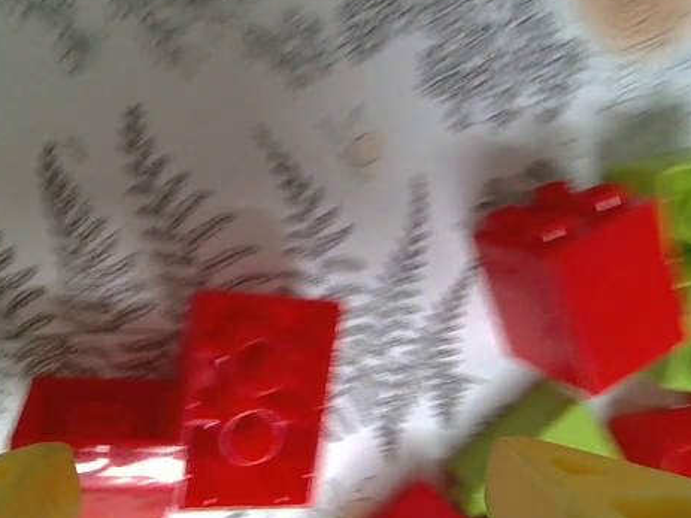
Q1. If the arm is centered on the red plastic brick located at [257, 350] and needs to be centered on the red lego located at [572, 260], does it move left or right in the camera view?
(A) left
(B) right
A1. B

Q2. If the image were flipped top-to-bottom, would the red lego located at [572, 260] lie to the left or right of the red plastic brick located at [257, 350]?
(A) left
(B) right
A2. B

